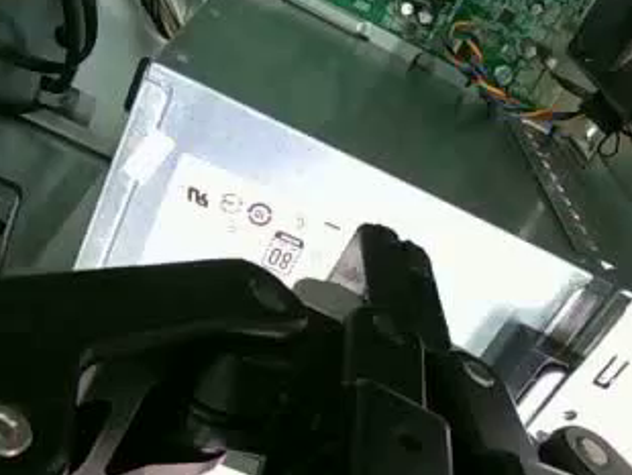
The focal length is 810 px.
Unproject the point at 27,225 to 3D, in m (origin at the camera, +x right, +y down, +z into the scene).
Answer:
(-0.104, -0.004, 0.292)

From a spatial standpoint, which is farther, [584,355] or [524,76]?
[524,76]

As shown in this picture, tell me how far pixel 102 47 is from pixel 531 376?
23.0 centimetres

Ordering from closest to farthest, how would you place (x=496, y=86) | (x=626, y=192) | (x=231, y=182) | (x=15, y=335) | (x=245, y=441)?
1. (x=15, y=335)
2. (x=245, y=441)
3. (x=231, y=182)
4. (x=626, y=192)
5. (x=496, y=86)

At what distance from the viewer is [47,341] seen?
0.287 ft

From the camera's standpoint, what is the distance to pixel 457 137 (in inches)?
11.19

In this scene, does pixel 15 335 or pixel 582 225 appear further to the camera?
pixel 582 225

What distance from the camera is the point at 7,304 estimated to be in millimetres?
90

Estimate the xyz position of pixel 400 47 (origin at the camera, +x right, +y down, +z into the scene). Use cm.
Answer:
(3.6, -7.9, 34.9)

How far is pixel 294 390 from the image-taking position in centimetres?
11.1

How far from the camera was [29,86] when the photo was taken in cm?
36.0

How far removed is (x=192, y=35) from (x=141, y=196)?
0.170ft

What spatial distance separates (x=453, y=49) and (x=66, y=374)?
11.10 inches

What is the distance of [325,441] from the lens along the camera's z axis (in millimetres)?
99

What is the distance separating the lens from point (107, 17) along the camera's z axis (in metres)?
0.345

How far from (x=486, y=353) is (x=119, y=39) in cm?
21.1

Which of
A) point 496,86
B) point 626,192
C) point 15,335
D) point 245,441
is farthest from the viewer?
point 496,86

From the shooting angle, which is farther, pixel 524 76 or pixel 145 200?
pixel 524 76

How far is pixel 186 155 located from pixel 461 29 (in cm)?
16.4

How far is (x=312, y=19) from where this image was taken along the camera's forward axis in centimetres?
33.9

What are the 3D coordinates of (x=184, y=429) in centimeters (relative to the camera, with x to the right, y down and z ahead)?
(-1.8, 2.6, 10.8)

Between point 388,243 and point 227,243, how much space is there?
0.076 meters

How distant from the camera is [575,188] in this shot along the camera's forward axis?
293 mm
